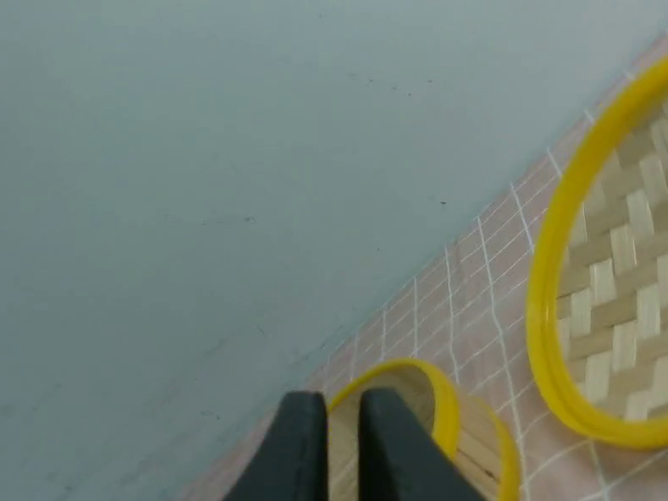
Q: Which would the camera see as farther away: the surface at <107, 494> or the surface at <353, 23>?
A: The surface at <107, 494>.
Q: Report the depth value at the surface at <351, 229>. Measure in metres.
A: Approx. 0.82 meters.
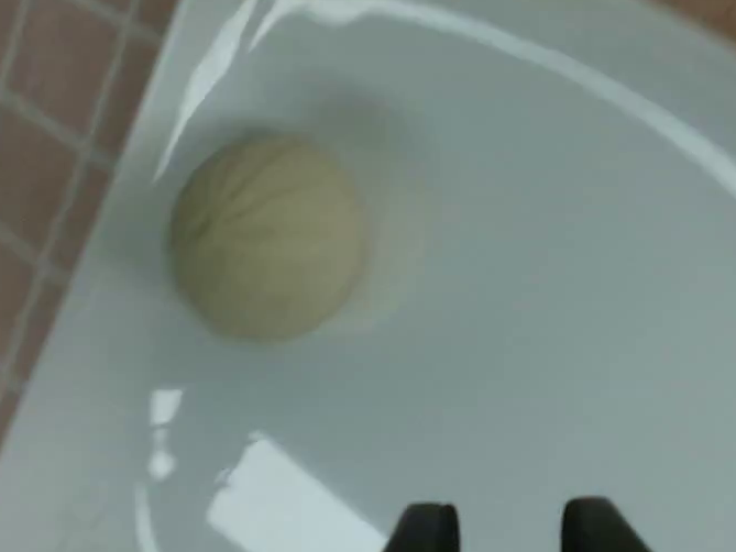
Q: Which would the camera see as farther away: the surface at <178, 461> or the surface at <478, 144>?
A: The surface at <178, 461>.
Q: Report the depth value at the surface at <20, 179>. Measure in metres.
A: Approx. 0.37 meters.
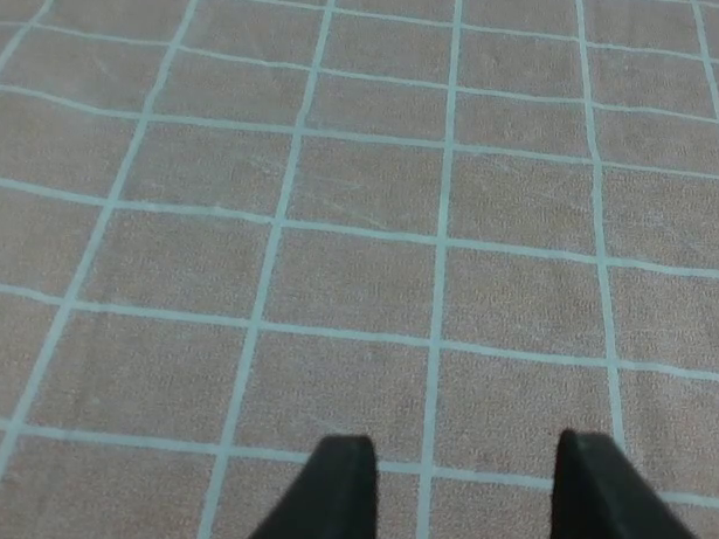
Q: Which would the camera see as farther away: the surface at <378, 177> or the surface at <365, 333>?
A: The surface at <378, 177>.
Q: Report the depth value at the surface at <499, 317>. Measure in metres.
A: Approx. 0.29 meters.
